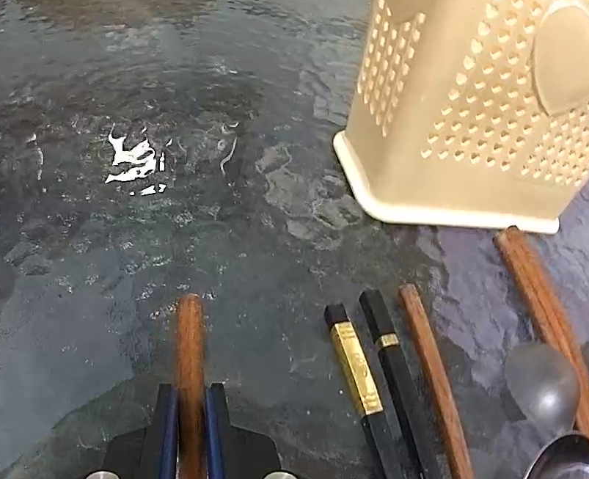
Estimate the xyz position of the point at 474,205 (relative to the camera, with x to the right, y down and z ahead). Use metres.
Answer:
(0.088, -0.018, 0.206)

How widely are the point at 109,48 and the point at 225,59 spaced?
0.080m

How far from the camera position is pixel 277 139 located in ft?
0.743

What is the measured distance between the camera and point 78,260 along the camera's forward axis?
15.2 centimetres

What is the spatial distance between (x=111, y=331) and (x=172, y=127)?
4.67 inches

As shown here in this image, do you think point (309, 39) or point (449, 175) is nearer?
point (449, 175)

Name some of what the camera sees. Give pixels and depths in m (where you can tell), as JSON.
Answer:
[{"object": "brown wooden chopstick", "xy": [189, 338], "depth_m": 0.129}, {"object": "cream perforated utensil holder", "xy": [510, 81], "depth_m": 0.151}, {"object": "glass table", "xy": [19, 228]}]

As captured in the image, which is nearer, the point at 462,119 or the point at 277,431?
the point at 277,431

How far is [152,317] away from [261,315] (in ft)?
0.123

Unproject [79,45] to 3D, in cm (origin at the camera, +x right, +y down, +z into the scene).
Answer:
(-14.2, -14.1, 26.9)

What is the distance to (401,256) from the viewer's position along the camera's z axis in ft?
0.624

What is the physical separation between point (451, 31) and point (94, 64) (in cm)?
21.6

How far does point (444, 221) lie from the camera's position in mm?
204

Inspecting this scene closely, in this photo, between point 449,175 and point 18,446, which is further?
point 449,175

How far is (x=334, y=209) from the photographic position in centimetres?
20.0

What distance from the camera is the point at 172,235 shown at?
0.557 feet

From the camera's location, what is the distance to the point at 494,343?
6.75 inches

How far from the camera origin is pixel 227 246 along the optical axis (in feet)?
0.565
